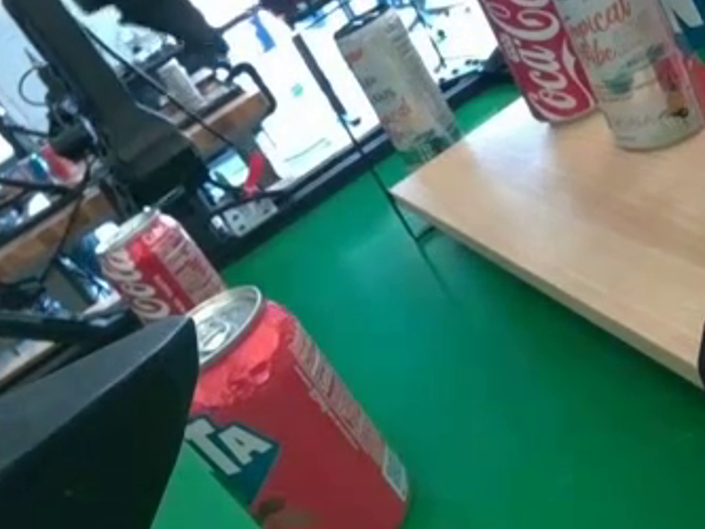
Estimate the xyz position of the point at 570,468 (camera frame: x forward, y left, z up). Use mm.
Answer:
(287, -92, -86)

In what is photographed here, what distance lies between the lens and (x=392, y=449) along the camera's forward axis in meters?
0.356

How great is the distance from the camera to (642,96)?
34.1cm

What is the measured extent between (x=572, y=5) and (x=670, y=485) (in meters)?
0.226

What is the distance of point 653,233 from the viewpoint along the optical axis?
11.98 inches

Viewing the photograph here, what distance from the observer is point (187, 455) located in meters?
0.457

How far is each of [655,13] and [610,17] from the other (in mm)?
22

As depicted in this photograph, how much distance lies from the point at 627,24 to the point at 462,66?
0.444 m

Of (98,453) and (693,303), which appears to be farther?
(693,303)

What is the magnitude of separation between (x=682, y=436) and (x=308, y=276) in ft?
1.200

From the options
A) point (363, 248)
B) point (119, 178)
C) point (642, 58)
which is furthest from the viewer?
point (119, 178)

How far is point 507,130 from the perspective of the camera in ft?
1.624

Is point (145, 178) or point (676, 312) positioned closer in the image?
point (676, 312)

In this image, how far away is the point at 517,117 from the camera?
507mm

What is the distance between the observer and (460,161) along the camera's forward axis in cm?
49.5

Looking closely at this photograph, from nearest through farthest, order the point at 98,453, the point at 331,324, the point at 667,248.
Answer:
the point at 98,453 → the point at 667,248 → the point at 331,324

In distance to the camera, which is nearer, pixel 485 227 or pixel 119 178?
pixel 485 227

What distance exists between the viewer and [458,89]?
75.6 cm

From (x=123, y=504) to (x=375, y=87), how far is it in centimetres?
49.8

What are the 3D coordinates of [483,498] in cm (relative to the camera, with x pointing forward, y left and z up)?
(30.0, -5.8, -10.2)

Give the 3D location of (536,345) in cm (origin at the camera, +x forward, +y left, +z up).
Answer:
(36.0, -9.8, -4.3)

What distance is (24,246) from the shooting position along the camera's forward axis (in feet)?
4.944

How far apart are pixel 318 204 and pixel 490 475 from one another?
0.453 metres
